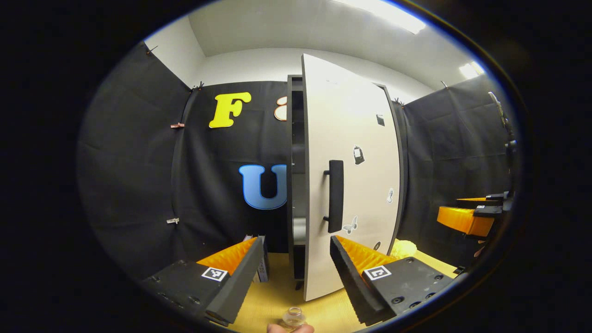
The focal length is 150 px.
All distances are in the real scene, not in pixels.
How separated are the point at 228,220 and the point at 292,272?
54.9 cm

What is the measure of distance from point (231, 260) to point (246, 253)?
1.8 centimetres

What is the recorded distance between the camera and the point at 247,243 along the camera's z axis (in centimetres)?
13.0

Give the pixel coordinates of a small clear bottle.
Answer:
(293, 317)

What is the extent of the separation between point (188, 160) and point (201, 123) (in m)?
0.292

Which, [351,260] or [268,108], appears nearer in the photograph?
[351,260]

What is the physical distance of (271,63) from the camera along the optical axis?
941mm

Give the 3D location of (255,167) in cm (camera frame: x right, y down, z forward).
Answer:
(-22.7, 0.1, 82.3)

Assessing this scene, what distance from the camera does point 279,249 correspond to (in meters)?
0.791

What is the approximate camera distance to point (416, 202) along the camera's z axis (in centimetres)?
79.4

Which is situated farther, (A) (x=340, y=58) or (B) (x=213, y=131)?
(A) (x=340, y=58)

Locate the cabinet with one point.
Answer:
[296,138]

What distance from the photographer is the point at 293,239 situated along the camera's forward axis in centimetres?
39.5

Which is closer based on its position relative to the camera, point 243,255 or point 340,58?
point 243,255

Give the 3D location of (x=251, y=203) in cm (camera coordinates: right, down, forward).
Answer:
(-25.2, 23.3, 80.0)

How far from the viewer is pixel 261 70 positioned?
0.924 metres

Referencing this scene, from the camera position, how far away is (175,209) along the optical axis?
68.2 cm

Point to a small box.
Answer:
[264, 264]

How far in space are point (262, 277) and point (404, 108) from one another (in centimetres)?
165.1

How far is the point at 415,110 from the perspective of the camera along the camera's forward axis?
2.779 ft
